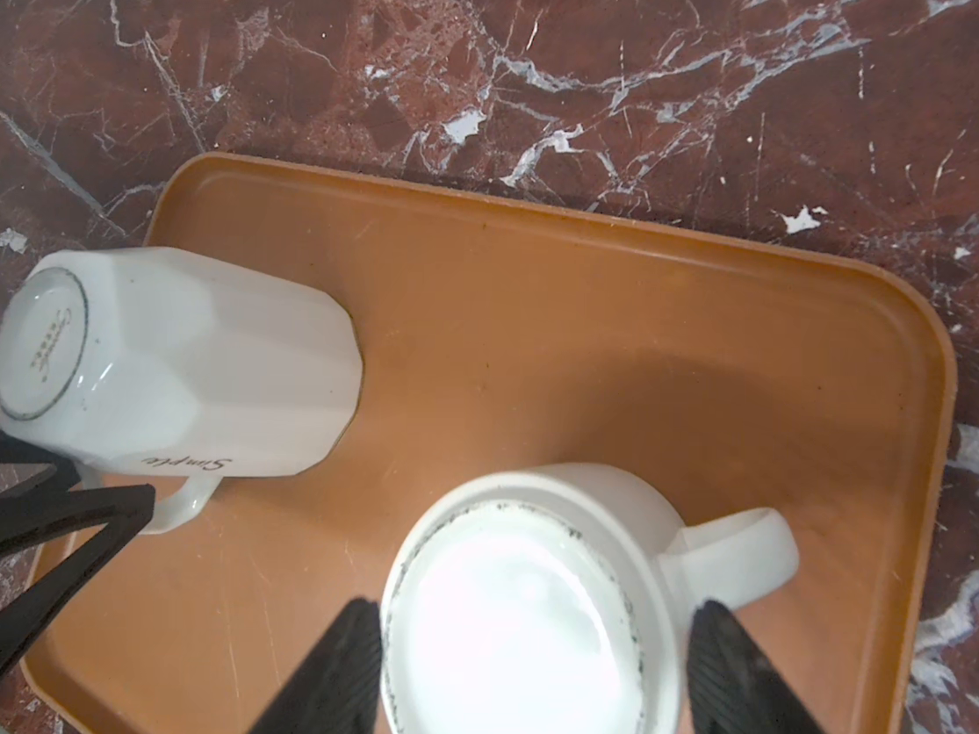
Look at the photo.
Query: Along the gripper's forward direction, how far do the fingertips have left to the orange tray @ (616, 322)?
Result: Estimated 5.8 in.
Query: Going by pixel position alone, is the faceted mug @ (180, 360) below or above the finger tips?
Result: The faceted mug @ (180, 360) appears above the finger tips in the image.
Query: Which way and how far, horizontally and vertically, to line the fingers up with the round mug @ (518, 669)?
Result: Just 0.0 in to the left and 2.2 in down.
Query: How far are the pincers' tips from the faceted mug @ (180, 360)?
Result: It measures 6.2 in.
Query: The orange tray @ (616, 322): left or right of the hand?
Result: The answer is right.
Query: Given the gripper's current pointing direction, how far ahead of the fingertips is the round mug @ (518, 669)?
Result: Close to 1.1 in.
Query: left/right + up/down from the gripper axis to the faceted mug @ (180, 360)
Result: Aligning the claw with the faceted mug @ (180, 360) in gripper coordinates takes 4.5 in to the left and 0.9 in down.
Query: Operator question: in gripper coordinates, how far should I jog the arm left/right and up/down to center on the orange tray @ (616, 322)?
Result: Aligning the claw with the orange tray @ (616, 322) in the gripper's frame takes 1.5 in to the right and 1.2 in down.
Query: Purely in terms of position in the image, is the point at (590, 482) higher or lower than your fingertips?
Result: The point at (590, 482) is higher in the image.
